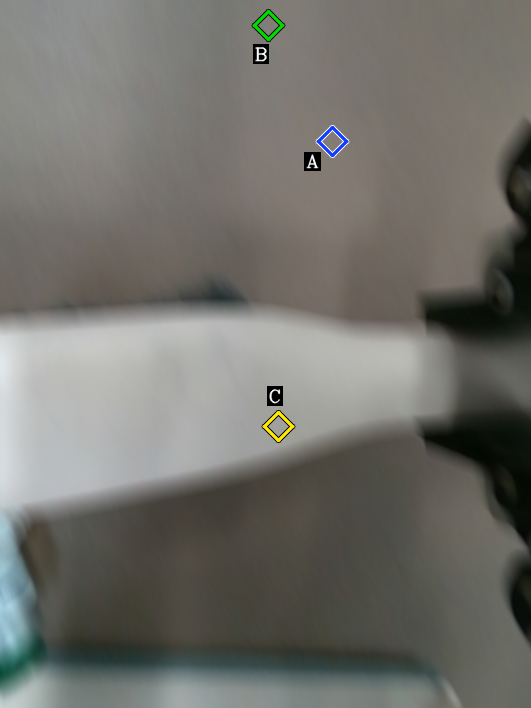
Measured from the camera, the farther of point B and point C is point B.
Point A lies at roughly 182 mm from the camera.
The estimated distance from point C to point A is 95 mm.
